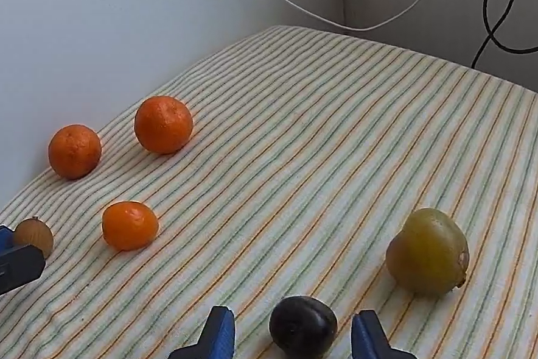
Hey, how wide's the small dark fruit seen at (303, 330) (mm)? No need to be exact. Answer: 25 mm
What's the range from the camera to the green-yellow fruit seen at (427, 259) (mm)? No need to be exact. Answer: 132 mm
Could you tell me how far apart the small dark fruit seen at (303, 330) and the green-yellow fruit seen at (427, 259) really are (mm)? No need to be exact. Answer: 52 mm
